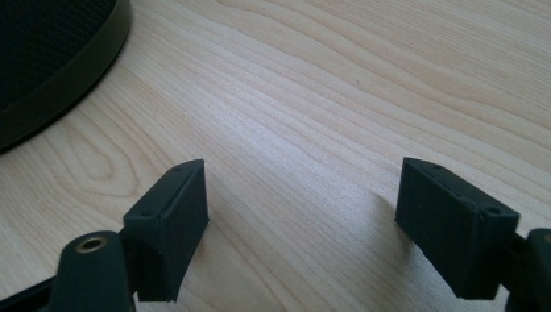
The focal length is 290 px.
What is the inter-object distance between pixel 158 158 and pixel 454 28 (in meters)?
0.17

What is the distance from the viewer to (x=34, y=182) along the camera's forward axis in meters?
0.12

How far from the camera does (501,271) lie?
6.4 centimetres

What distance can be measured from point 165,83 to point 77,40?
0.04 meters

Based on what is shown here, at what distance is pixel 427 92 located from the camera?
13.6 centimetres

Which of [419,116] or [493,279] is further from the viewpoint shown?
[419,116]

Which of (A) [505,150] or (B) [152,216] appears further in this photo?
(A) [505,150]

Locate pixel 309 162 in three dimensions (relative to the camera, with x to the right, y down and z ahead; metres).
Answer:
(0.014, 0.003, 0.118)

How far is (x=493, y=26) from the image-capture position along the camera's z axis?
161mm

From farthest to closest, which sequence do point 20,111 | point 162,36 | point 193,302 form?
point 162,36 → point 20,111 → point 193,302

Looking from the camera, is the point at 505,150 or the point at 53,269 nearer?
the point at 53,269

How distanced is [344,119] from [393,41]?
0.202 ft

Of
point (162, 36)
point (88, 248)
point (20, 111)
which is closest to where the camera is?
point (88, 248)

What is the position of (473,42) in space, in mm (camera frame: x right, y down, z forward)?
(107, -61, 154)

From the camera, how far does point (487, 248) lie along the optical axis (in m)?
0.06

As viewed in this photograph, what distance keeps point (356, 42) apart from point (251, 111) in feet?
0.23

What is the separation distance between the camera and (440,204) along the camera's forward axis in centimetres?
7.3

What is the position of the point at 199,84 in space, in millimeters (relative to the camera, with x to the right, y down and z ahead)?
(-37, -35, 140)

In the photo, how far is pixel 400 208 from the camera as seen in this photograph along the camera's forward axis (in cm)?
10.1

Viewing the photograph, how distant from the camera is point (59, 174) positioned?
116 millimetres

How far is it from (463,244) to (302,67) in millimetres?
107

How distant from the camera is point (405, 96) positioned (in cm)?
13.5

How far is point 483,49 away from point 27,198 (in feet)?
0.73
